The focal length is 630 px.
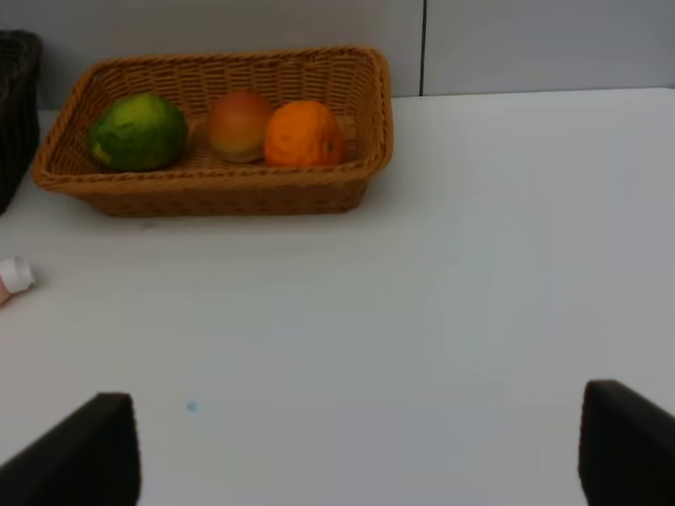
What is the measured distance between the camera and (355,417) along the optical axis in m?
0.43

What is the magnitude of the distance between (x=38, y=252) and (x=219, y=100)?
0.698ft

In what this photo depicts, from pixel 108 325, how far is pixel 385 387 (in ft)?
0.72

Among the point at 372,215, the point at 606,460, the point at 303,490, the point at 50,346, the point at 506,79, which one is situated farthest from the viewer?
the point at 506,79

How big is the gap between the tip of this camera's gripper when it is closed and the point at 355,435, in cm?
31.1

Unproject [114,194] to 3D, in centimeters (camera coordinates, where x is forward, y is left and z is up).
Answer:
(52.6, 18.1, 5.2)

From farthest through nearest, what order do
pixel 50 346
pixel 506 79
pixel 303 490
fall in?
pixel 506 79 → pixel 50 346 → pixel 303 490

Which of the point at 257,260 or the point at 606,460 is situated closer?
the point at 606,460

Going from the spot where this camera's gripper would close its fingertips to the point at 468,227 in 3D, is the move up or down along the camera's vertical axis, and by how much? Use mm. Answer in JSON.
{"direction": "up", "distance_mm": 58}

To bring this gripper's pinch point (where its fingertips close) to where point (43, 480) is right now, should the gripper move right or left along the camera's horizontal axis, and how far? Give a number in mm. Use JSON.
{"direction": "left", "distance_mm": 45}

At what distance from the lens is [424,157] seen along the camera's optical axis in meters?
0.63

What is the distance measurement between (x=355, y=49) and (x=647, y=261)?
33.5cm

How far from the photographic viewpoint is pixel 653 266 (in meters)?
0.51

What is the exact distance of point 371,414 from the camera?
16.90 inches

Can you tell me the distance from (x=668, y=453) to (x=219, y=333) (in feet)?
1.37

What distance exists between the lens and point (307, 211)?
571mm

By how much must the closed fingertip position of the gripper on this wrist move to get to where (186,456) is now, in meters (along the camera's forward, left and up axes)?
(0.294, 0.101, -0.098)

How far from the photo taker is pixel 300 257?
0.54 meters

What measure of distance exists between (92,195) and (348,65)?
0.922 ft

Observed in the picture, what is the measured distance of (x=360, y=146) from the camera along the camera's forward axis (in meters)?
0.62

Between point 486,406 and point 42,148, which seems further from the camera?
point 42,148

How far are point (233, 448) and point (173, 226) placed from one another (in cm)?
23.3

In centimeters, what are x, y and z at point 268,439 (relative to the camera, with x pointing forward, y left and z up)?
(42.0, 4.4, -11.9)

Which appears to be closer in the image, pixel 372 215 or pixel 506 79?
pixel 372 215

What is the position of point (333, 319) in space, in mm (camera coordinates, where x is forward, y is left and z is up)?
(489, 1, -48)

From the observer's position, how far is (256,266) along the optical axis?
53.3 centimetres

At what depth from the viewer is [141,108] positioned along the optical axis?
57.0cm
